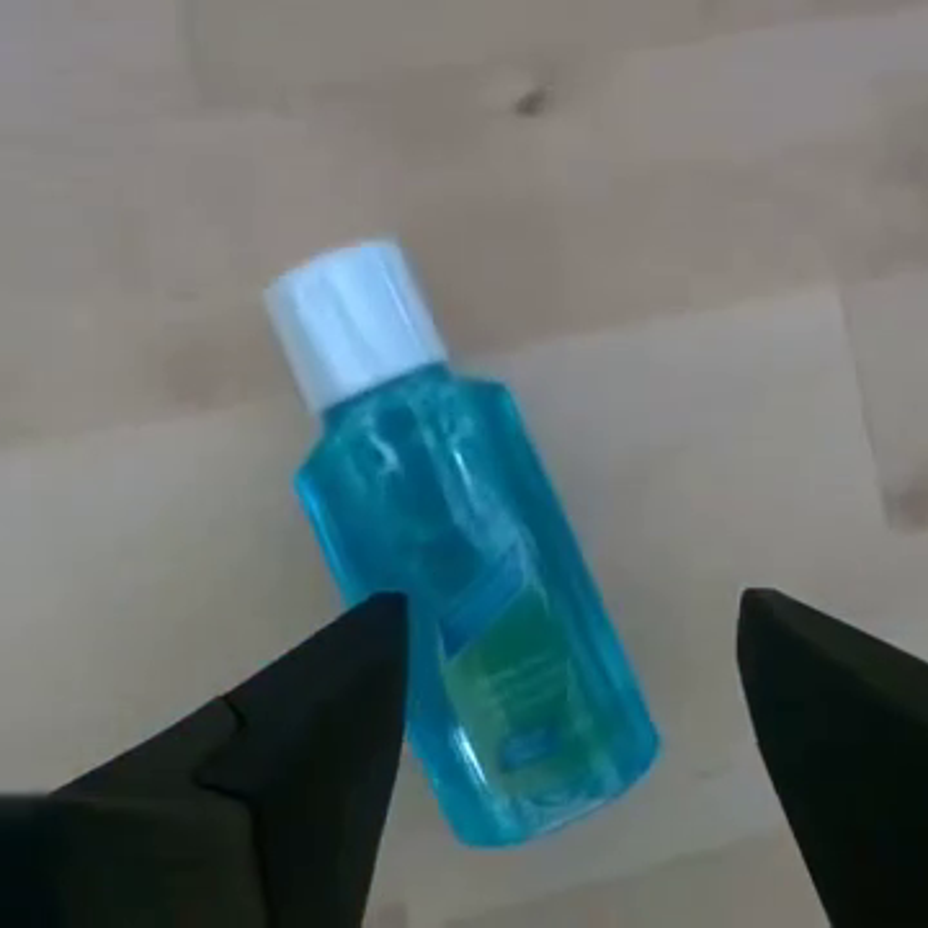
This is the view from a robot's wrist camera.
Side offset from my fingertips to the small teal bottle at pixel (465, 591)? 1.4 cm left
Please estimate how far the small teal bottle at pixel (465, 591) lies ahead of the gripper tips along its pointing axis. 1.4 cm
